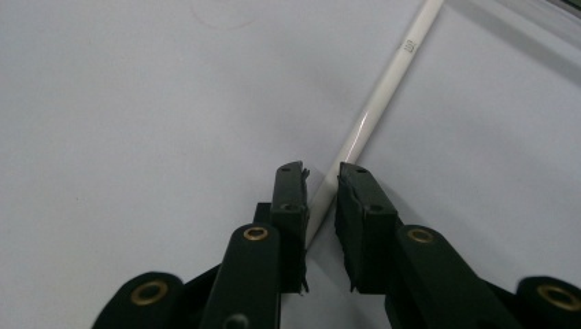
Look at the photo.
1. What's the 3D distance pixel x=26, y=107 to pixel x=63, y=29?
4.2 centimetres.
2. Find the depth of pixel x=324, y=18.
13.4 centimetres.
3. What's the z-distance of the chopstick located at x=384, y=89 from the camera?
12.2 centimetres.
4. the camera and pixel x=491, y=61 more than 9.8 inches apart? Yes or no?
No.
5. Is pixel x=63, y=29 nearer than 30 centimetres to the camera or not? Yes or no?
Yes.
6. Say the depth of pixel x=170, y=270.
10.6 centimetres.
